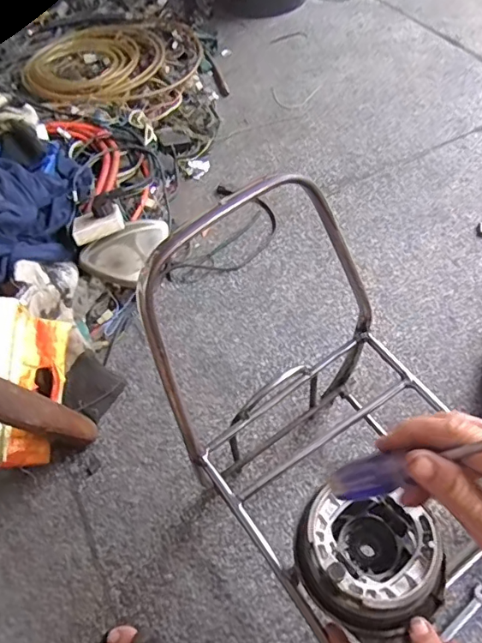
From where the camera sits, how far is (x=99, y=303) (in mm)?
892

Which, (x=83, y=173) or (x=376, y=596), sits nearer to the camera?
(x=376, y=596)

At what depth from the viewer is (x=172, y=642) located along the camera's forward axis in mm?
599

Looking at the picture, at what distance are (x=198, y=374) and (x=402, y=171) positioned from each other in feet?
2.049

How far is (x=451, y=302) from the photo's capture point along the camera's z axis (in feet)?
2.775

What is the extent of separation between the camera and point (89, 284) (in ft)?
2.917

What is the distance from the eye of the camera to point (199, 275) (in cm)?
93.1

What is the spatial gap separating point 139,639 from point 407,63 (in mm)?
1368

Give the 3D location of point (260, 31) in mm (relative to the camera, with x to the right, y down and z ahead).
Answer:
(58, -852, 1458)

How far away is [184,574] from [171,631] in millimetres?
63

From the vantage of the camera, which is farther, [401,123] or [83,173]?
[401,123]

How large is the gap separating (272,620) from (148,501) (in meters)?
0.222

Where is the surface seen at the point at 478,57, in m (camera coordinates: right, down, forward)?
(0.613, -0.682, 1.279)

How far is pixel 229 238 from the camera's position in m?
0.979

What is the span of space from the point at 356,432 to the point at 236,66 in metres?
1.074

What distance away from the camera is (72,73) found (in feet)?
4.336

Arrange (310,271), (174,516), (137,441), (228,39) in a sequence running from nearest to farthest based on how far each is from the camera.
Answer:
1. (174,516)
2. (137,441)
3. (310,271)
4. (228,39)

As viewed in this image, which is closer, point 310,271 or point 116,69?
point 310,271

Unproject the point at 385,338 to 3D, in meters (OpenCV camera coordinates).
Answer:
(0.239, 0.028, 0.817)

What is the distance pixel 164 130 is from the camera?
1.141 meters

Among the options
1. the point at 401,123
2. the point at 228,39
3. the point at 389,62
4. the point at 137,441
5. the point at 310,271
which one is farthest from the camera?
the point at 228,39

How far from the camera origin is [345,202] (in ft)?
3.281

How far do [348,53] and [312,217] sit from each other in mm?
635
